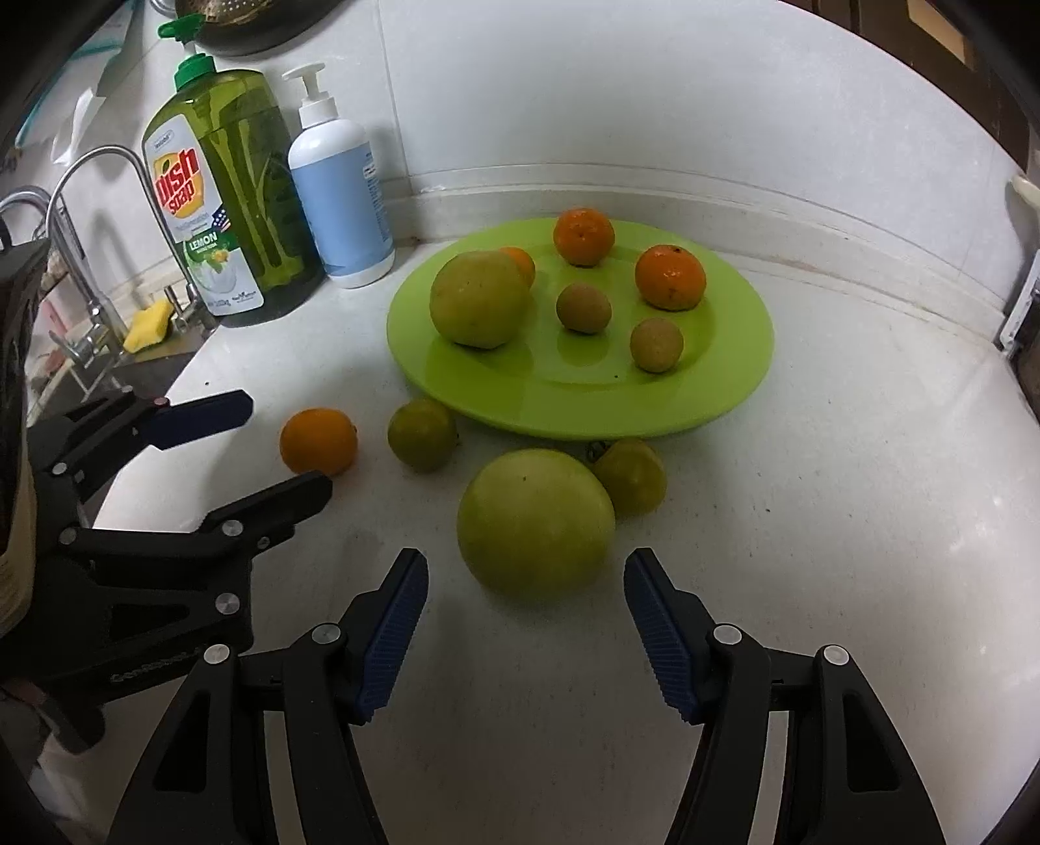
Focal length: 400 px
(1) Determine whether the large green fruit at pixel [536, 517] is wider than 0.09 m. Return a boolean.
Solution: false
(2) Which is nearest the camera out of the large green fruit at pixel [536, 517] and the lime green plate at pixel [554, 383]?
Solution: the large green fruit
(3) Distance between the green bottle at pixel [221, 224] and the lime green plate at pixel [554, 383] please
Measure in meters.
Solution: 0.260 m
